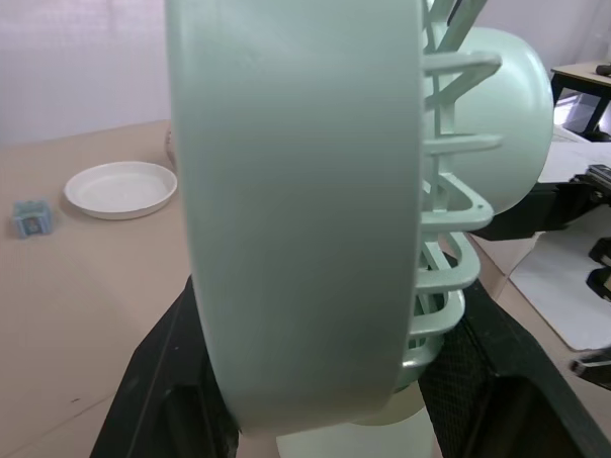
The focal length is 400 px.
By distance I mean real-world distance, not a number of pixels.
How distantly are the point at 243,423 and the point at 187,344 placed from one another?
0.016 meters

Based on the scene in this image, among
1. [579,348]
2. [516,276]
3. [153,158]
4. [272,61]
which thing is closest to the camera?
[272,61]

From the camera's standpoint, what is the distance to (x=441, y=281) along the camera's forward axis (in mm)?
61

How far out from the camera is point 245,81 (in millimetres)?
50

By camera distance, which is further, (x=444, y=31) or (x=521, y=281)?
(x=521, y=281)

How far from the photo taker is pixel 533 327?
1.025ft

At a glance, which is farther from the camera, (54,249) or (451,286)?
(54,249)

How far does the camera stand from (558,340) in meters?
0.305

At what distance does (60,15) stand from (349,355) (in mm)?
681

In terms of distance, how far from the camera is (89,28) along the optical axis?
0.578 meters

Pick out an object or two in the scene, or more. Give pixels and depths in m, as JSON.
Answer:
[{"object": "white dish", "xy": [118, 189], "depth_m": 0.409}, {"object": "small blue block", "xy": [32, 217], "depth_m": 0.341}]

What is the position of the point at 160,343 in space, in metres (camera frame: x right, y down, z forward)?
(-0.024, 0.019, 0.066)

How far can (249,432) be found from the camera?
2.72 inches

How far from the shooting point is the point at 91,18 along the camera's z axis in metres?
0.574

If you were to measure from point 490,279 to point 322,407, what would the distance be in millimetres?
327

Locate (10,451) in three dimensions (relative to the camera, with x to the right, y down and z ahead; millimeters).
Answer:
(-149, 112, 196)

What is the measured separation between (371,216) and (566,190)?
153mm

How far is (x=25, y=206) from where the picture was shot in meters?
0.360
